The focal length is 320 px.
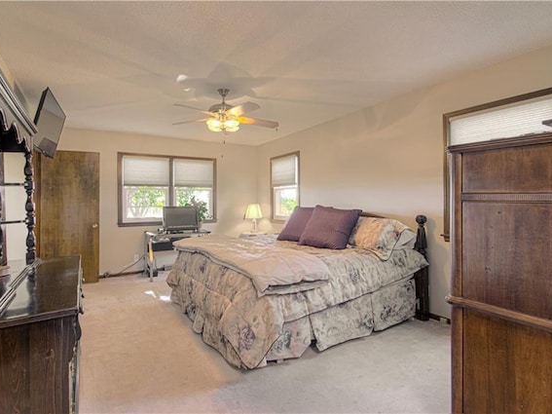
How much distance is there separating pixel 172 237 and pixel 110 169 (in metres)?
1.51

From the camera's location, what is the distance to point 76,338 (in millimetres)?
1243

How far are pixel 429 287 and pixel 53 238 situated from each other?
5.01 meters

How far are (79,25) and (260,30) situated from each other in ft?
3.93

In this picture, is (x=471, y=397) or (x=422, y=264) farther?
(x=422, y=264)

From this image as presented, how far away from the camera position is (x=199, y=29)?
214cm

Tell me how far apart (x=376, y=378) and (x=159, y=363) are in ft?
5.12

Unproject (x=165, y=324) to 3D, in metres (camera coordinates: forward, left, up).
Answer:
(3.11, 1.09, -1.16)

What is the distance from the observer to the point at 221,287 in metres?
2.65

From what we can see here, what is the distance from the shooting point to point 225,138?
5723mm

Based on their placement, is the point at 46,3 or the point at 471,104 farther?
the point at 471,104

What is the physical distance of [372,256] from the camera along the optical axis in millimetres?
3049

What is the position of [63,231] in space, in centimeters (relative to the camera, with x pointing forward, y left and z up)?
(461, 314, -36)

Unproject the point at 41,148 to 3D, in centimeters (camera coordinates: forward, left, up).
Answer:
(273, 206, 51)

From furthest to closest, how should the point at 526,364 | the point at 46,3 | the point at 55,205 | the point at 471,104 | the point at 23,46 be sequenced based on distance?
the point at 55,205 → the point at 471,104 → the point at 23,46 → the point at 46,3 → the point at 526,364

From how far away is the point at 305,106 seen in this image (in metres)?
3.90

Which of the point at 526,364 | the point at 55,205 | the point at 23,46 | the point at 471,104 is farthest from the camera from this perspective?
the point at 55,205

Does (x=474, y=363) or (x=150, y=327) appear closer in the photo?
(x=474, y=363)

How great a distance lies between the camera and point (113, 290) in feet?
14.1

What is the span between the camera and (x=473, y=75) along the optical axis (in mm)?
2993

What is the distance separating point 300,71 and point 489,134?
5.83 feet

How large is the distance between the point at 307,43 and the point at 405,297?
2497mm

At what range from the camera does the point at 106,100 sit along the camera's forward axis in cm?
354
